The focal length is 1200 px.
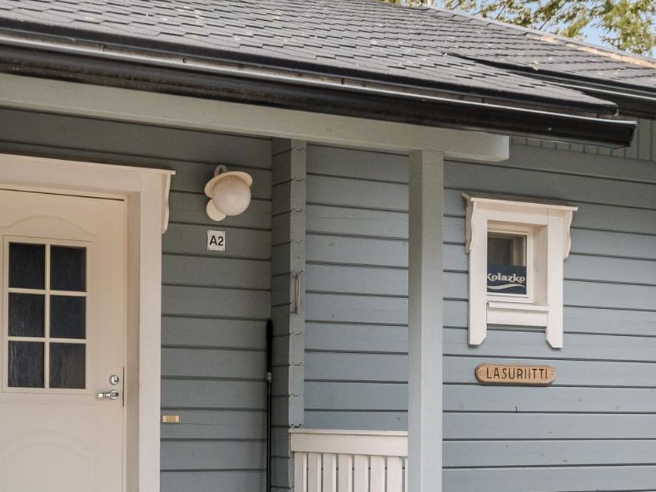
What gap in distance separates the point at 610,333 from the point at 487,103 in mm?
2391

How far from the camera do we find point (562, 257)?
6225 mm

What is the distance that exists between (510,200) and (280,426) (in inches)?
65.4

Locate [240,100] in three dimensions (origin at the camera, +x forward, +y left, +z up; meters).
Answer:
(4.01, 0.29, 0.48)

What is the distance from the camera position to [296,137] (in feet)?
14.2

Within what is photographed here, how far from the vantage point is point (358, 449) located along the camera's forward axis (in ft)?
16.4

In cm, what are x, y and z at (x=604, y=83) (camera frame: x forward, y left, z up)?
(556, -122, 72)

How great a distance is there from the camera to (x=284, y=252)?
5.51 m

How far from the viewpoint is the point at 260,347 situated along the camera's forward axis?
18.1 feet

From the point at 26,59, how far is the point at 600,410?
383 cm

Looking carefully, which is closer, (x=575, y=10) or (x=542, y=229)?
(x=542, y=229)

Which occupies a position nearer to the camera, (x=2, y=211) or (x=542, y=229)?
(x=2, y=211)

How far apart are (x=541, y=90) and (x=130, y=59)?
163 cm

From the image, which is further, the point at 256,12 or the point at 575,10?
the point at 575,10

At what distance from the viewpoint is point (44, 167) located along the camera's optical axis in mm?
5029

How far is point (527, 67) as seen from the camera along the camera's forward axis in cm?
513

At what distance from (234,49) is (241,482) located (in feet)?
7.26

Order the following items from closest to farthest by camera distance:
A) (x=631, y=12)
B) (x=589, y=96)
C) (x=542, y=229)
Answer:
(x=589, y=96), (x=542, y=229), (x=631, y=12)

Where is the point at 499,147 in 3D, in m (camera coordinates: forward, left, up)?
(4.92, -0.68, 0.39)

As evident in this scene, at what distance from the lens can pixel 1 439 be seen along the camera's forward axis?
16.2 feet

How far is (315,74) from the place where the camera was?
4099 millimetres

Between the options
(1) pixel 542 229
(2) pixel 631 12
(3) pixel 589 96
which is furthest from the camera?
(2) pixel 631 12

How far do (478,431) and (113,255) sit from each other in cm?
200
